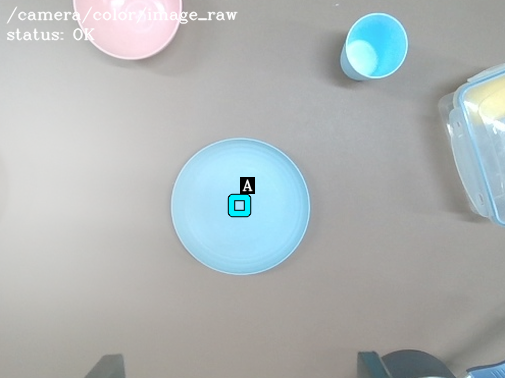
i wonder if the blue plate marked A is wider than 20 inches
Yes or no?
No.

